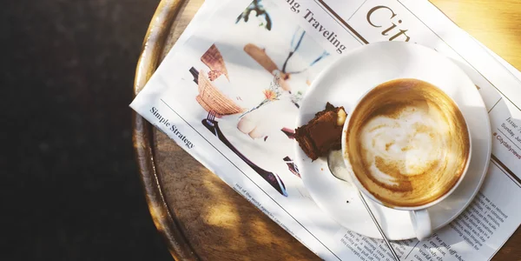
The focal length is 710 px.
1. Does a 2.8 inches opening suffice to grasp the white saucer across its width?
No
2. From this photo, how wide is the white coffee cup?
3.6 inches, roughly.
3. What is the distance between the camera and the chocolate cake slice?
21.7 inches.
